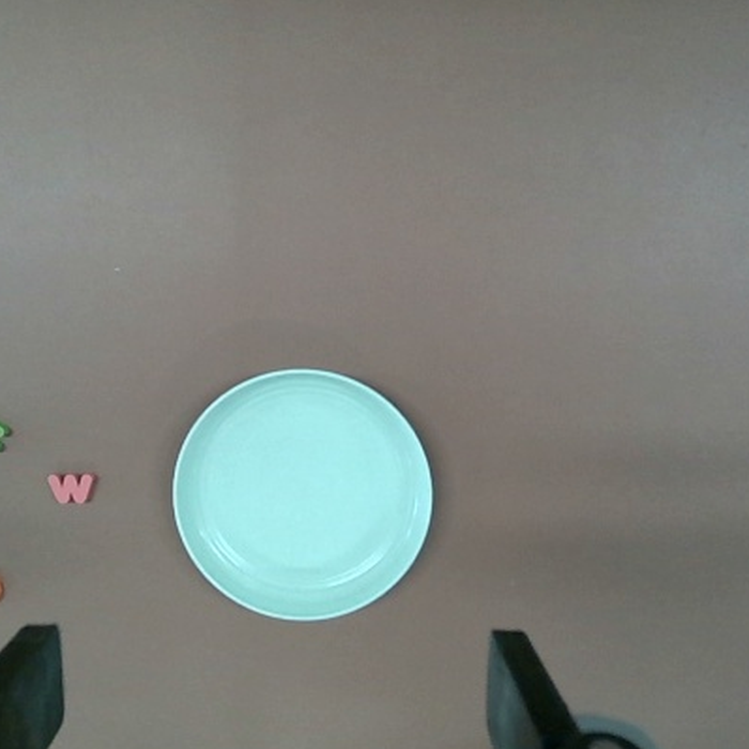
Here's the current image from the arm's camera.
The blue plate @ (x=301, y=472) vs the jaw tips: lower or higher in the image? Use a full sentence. In the image, the blue plate @ (x=301, y=472) appears higher than the jaw tips.
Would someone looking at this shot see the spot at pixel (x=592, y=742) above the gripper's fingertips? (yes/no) No.
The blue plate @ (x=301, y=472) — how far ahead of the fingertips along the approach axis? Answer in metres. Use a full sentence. Along where the gripper points, the separation between its tips and the blue plate is 0.403 meters.
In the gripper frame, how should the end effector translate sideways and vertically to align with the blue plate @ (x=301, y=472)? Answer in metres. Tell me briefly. You'd move 0.007 meters left and 0.058 meters down.
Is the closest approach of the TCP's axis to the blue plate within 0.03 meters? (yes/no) no
